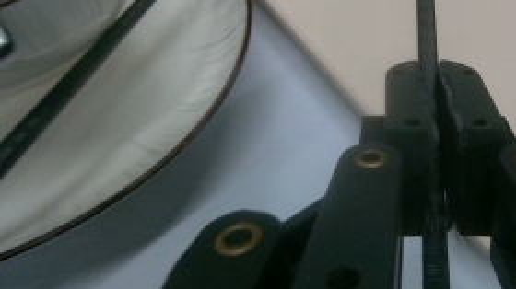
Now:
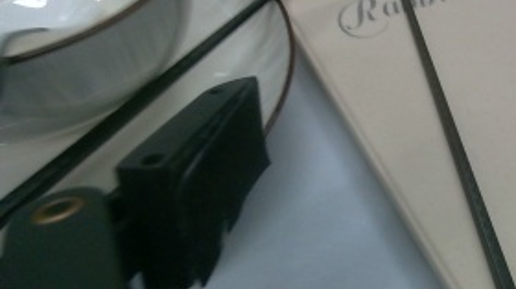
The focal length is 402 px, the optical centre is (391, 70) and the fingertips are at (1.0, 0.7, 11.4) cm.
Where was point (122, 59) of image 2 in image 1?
[89, 4]
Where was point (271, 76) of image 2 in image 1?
[225, 13]
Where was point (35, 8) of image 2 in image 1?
out of view
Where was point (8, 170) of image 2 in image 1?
out of view
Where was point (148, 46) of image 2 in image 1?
out of view
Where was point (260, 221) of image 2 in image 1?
[243, 146]
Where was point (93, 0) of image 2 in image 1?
out of view
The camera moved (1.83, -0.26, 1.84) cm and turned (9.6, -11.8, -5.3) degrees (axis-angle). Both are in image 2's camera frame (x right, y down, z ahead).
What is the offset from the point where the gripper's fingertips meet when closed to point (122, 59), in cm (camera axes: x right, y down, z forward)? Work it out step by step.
Match in image 1: (89, 4)
Lens distortion: small
Corrected for the turn = (89, 4) rotated by (-9.6, 11.8, 5.3) degrees = (209, 55)
Shift in x = 209 - 122 = 87 px
Pixels from centre = 209 - 391 = -182 px
Depth = (focal length · move right - pixels from centre · move ahead) / shift = (402 · 1.83 - (-182) · 1.84) / 87 = (735.66 - (-334.88)) / 87 = 1070.54 / 87 = 12.3 cm
Right of the camera = (x - centre x) · depth / focal length = (122 - 391) · 12.3 / 402 = -8.2 cm
Down from the camera = (y - centre y) · depth / focal length = (59 - 70) · 12.3 / 402 = -0.3 cm
Offset = (right, down, depth) - fingertips = (-8.2, -0.3, 12.3) - (1.0, 0.7, 11.4) = (-9.2, -1.0, 0.9) cm
Would the fingertips close on that exact spot? no
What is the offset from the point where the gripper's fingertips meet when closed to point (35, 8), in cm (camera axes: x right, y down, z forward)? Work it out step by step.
Match in image 1: out of view, so can't triangulate
Estimated depth ≈ 16.4 cm
Right of the camera ≈ -14.7 cm
Down from the camera ≈ -2.6 cm
Offset = (right, down, depth) - fingertips = (-14.7, -2.6, 16.4) - (1.0, 0.7, 11.4) = (-15.7, -3.3, 5.0) cm
Would the fingertips close on that exact spot? no
